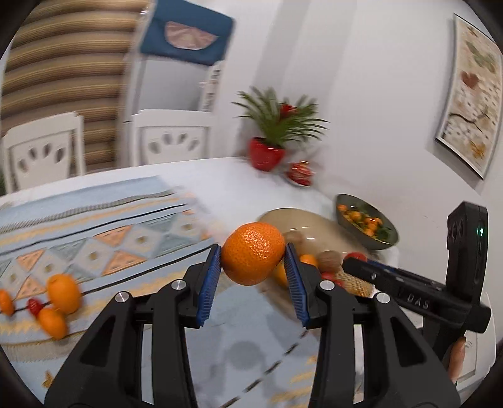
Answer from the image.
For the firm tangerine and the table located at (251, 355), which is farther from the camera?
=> table
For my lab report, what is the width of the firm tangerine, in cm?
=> 3.4
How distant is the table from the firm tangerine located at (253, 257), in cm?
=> 20.0
